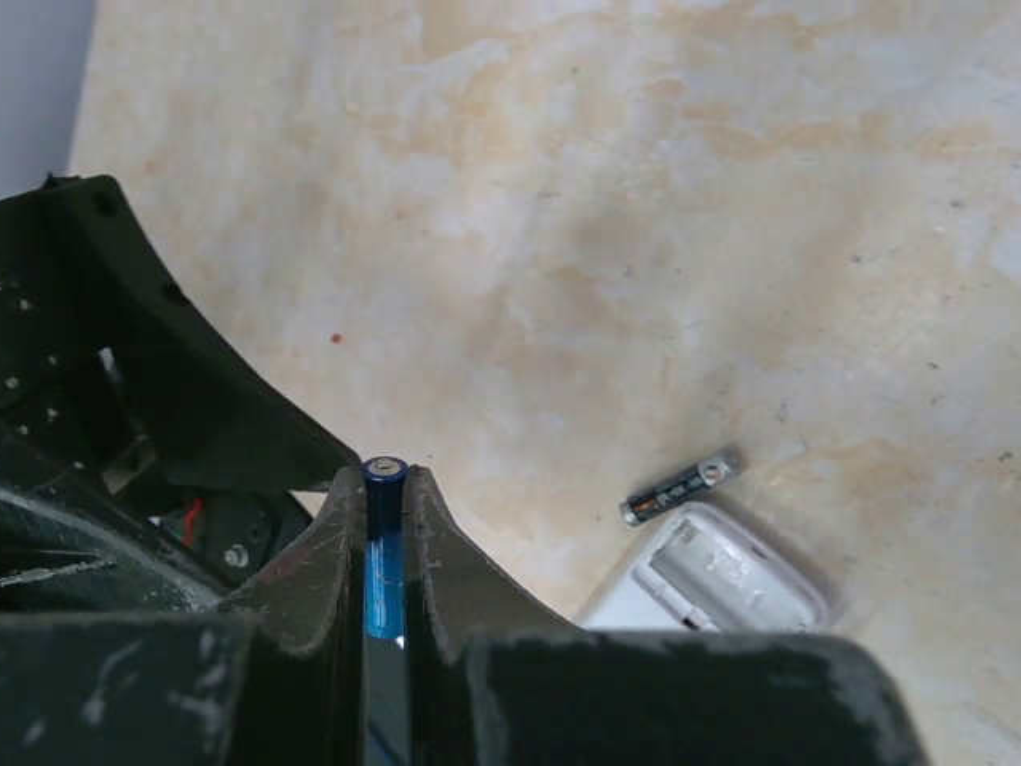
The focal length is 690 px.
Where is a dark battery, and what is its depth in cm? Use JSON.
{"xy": [712, 471], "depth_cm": 22.2}
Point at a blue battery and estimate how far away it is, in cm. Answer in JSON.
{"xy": [383, 469], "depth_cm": 13.9}
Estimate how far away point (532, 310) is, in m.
0.271
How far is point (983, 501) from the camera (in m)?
0.183
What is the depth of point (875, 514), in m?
0.200
